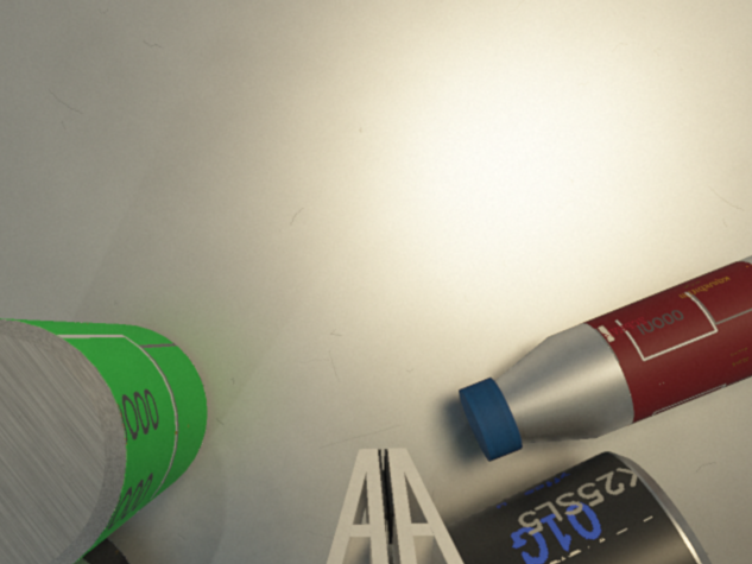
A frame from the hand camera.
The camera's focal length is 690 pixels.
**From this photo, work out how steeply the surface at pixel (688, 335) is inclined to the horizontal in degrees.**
15

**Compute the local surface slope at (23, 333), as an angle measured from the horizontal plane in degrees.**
44

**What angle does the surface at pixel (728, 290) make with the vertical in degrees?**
48

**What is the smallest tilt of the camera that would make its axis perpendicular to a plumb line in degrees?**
85

